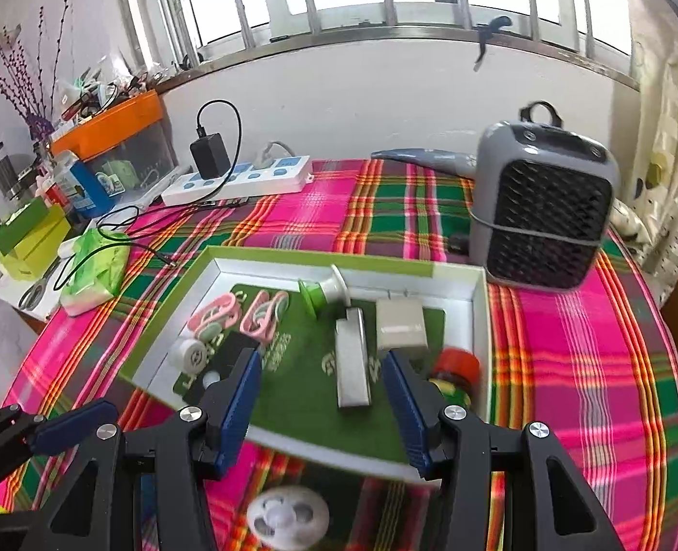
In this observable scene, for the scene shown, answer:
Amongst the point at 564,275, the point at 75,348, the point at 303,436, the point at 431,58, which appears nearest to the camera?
the point at 303,436

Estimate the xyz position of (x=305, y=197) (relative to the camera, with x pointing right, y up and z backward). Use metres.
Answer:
(-0.042, 0.100, -0.372)

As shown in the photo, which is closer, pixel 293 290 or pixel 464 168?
pixel 293 290

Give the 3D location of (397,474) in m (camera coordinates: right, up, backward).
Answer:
(0.035, -0.111, -0.137)

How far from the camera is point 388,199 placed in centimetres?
34.6

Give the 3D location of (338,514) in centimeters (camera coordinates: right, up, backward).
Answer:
(0.2, -13.1, -12.4)

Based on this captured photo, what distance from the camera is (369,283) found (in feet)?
0.76

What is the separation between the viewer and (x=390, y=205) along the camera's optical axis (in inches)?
13.12

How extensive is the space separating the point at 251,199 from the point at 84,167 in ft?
1.42

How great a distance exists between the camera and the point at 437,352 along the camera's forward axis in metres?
0.19

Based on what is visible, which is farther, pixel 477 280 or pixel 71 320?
pixel 71 320

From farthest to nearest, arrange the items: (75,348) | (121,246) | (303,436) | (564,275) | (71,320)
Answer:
(121,246)
(71,320)
(75,348)
(564,275)
(303,436)

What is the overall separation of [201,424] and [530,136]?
0.22m

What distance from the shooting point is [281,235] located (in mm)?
301

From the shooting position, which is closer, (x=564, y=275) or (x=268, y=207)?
(x=564, y=275)

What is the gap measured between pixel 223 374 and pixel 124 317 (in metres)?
0.18

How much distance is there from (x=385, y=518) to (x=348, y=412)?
0.235 ft

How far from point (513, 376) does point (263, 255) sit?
0.21m

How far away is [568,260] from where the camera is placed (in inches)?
6.85

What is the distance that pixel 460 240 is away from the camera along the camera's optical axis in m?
0.27

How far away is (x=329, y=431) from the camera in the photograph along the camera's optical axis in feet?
0.53

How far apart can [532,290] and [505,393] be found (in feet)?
0.34

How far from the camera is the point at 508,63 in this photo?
0.36 metres
